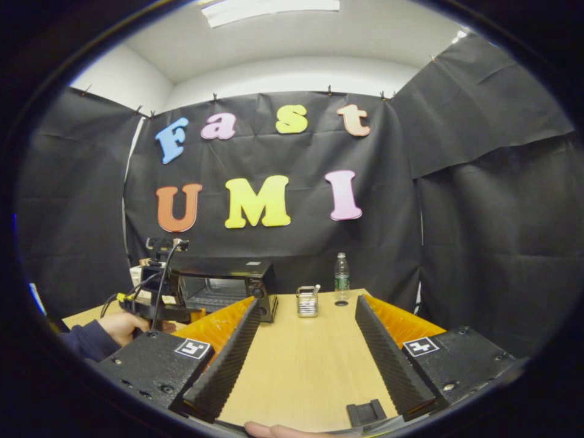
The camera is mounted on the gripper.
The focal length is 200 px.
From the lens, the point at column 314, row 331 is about 50.9 centimeters away.
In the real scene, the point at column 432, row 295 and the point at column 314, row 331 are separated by 73.7 centimeters, point to point.
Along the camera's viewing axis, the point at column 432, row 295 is 76.9 centimeters out.
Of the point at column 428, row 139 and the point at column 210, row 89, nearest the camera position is the point at column 428, row 139.
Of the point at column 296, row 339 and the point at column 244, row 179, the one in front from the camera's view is the point at column 296, row 339.
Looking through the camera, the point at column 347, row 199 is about 99.9 centimeters away.
